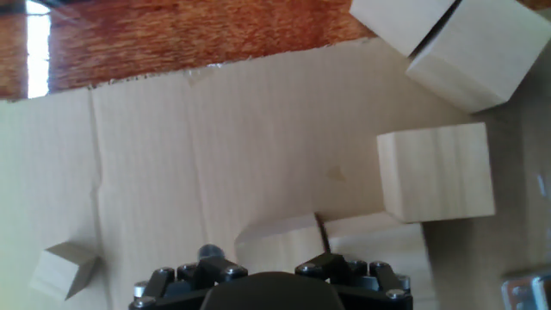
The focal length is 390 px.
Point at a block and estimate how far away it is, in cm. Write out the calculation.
Location: (435, 158)
Endpoints: (382, 179), (489, 168)
Span in pixels = sqrt((489 - 382)^2 + (179 - 168)^2) = 108 px
True span ≈ 7.4 cm
Depth = focal length * true span / span in pixels = 390 * 7.4 / 108 = 26.7 cm
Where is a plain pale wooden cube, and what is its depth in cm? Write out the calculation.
Location: (62, 275)
Endpoints: (38, 260), (88, 281)
Span in pixels = sqrt((88 - 38)^2 + (281 - 260)^2) = 54 px
True span ≈ 4.2 cm
Depth = focal length * true span / span in pixels = 390 * 4.2 / 54 = 30.3 cm
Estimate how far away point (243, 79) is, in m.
0.32
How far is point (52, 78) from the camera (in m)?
0.33
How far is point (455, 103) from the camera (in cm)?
30.6
